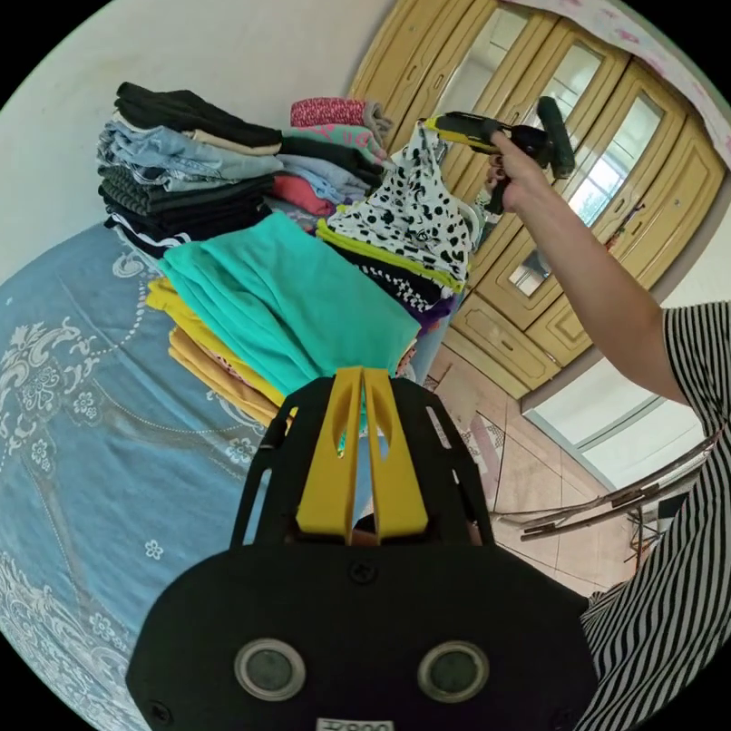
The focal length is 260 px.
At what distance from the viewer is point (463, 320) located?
2.512m

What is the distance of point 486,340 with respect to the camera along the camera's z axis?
2.530 metres

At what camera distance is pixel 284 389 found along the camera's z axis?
52.7 centimetres

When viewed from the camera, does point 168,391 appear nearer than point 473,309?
Yes

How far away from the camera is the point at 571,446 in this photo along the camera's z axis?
2.544 metres

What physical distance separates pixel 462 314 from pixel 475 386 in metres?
0.768

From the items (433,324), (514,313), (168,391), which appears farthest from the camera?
(514,313)

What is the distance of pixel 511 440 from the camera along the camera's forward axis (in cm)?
234.0

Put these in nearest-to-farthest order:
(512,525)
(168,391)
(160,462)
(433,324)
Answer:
(160,462), (168,391), (433,324), (512,525)

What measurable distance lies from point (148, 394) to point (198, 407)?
0.572 ft

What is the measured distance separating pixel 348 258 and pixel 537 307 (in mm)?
1960

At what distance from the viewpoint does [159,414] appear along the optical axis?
21.50 inches

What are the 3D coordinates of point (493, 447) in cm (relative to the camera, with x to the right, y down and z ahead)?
(123.5, 77.3, 218.5)

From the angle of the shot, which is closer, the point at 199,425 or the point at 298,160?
the point at 199,425

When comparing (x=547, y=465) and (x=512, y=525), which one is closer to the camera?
(x=512, y=525)

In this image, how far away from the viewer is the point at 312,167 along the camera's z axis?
142.2 centimetres

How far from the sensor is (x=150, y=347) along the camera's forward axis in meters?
0.639

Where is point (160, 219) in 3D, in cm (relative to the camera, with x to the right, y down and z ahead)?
(-76.2, -55.7, 67.7)

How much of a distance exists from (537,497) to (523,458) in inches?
17.63

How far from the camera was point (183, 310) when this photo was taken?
612mm

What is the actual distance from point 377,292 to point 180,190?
850 millimetres

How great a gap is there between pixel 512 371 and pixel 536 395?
1.354 feet

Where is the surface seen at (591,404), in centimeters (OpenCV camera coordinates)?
(245.2, 38.7, 208.4)
